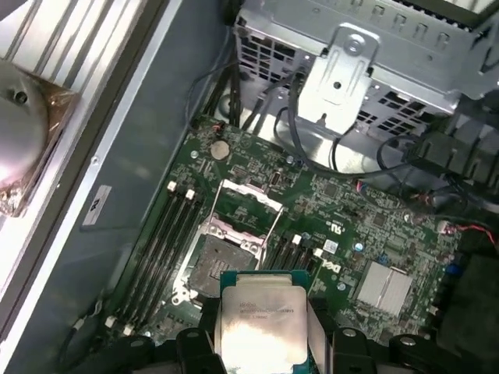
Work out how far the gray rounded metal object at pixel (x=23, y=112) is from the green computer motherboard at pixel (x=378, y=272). 0.398 metres.
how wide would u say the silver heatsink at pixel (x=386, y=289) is 0.046 metres.
